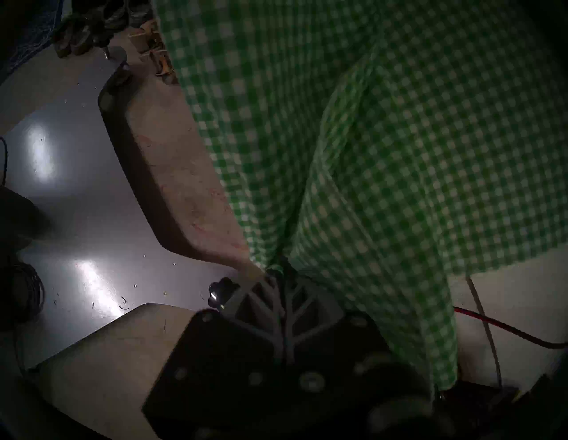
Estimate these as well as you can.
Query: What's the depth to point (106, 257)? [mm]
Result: About 373 mm from the camera.
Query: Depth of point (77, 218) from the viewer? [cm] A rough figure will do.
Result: The camera is 37 cm from point (77, 218).
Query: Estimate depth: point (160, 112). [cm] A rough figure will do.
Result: Depth: 55 cm.
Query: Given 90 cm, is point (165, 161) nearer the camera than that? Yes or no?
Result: Yes.
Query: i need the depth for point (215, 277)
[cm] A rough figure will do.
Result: The camera is 42 cm from point (215, 277).
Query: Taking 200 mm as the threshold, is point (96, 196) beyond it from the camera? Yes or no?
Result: Yes.
